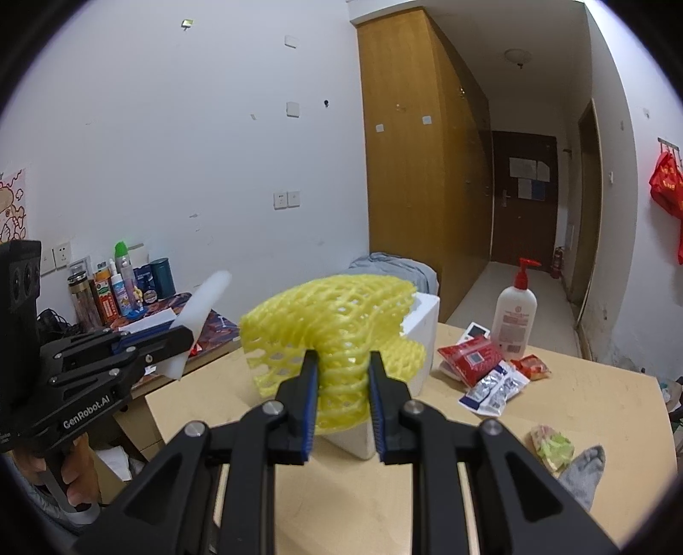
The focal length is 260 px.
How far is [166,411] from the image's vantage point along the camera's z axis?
1.134 ft

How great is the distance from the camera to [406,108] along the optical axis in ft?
4.641

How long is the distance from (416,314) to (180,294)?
0.920 metres

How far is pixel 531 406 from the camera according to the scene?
310 mm

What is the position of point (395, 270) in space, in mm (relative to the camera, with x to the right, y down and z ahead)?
(348, -135, 1681)

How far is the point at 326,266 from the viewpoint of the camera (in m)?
1.669

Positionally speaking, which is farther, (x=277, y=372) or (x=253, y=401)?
(x=253, y=401)

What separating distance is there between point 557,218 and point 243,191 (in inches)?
155.28

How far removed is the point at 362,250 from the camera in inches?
76.48

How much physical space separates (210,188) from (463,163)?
185.4cm

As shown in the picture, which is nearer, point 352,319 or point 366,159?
point 352,319

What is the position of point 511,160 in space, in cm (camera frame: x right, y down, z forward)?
(247.6, -190.4, 289.5)

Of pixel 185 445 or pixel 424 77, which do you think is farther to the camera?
pixel 424 77

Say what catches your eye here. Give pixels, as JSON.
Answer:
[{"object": "yellow foam net", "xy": [333, 316]}]

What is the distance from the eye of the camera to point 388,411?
78 mm

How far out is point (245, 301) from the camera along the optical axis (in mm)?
1251

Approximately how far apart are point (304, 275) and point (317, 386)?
1.460 m

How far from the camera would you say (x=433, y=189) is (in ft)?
5.010
